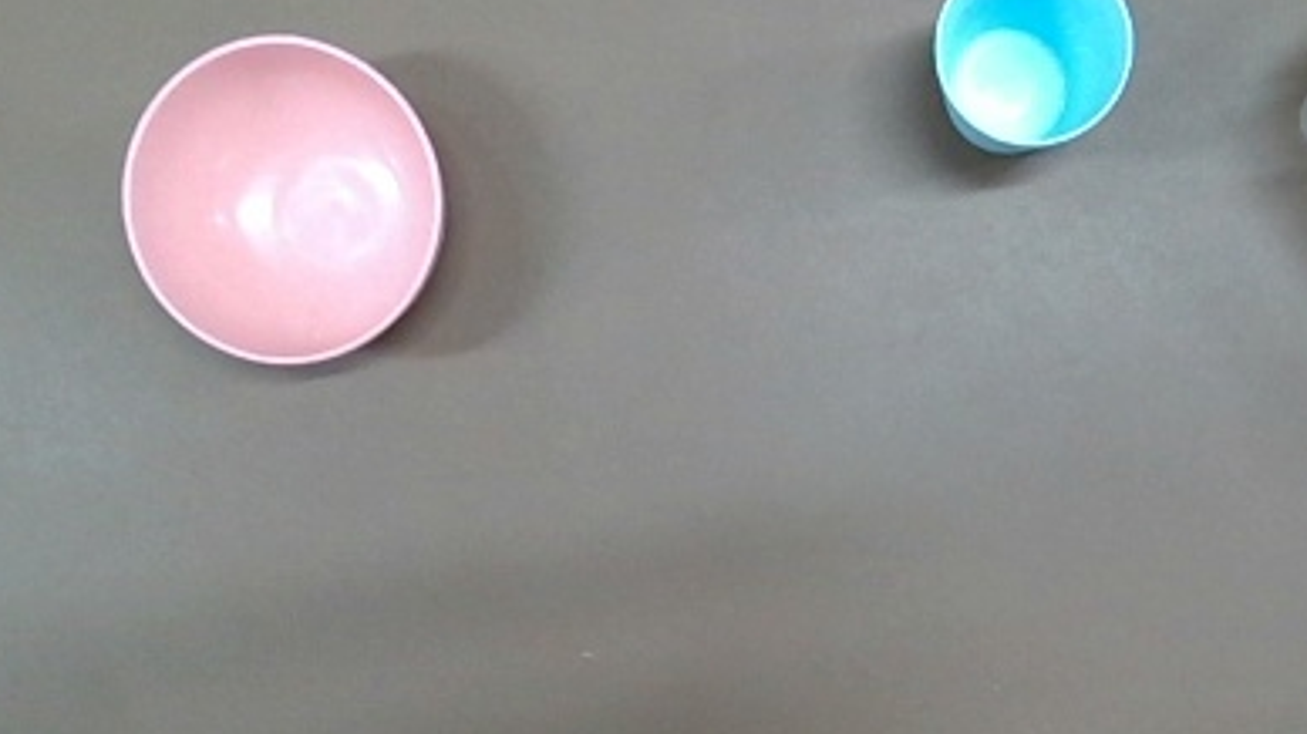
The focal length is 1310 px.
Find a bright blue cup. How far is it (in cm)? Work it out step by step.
Pixel: (1035, 42)
Edges: (937, 71), (1129, 23)
Apparent span = √((1129 − 937)² + (71 − 23)²) = 198 px
Actual span ≈ 8.1 cm
Depth = focal length × actual span / apparent span = 1310 × 8.1 / 198 = 53.6 cm
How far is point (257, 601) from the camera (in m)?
0.603
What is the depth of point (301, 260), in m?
0.579
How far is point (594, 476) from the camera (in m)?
0.597
